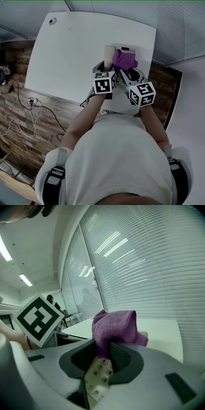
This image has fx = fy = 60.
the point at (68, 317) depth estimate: 190.8 cm.
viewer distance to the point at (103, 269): 54.6 cm.
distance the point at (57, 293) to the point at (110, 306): 448.2 cm.
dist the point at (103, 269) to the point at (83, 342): 63.1 cm.
